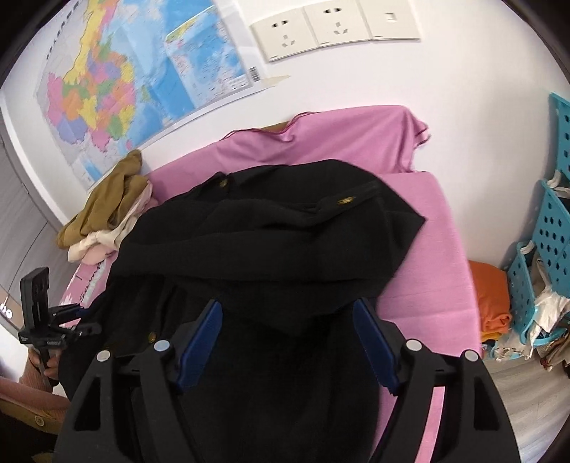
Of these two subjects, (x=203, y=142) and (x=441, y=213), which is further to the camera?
(x=203, y=142)

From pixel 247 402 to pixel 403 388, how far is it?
108 millimetres

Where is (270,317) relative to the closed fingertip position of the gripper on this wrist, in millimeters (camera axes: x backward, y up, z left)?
(-23, -15, 12)

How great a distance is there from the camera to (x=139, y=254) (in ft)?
0.773

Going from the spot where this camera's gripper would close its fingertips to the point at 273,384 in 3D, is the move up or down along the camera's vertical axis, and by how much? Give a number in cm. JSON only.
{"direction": "down", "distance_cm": 5.4}

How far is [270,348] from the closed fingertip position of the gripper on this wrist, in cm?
4.0

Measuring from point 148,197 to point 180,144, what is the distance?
162mm

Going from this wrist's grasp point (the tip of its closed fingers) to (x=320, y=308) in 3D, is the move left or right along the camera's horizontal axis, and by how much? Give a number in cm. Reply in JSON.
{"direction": "right", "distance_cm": 2.2}

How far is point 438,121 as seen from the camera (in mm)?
265

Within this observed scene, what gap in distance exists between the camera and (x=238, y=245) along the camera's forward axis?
0.581 feet

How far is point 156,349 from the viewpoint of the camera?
0.065 m

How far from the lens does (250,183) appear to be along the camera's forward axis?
0.972 ft

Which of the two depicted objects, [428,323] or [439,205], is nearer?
[428,323]

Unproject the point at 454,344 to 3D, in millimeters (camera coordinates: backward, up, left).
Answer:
(-109, -70, -120)

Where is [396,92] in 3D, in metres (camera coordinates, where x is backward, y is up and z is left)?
(-0.255, 0.250, -0.180)

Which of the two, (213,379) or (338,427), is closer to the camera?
(338,427)

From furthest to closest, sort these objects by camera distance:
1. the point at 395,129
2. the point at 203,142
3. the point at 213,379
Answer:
the point at 203,142
the point at 395,129
the point at 213,379

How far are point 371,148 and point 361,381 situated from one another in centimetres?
33.3

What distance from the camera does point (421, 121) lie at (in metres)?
0.276

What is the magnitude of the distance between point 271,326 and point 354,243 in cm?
8.4

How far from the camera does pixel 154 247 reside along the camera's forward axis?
22.0 centimetres

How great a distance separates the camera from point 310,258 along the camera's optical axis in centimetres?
15.6

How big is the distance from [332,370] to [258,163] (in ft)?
1.264

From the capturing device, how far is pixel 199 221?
0.250m

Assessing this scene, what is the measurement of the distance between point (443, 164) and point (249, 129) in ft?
1.247

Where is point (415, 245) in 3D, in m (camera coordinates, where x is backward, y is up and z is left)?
(-0.176, 0.000, -0.120)

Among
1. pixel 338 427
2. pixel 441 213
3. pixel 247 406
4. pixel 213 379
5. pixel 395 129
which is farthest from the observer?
pixel 395 129
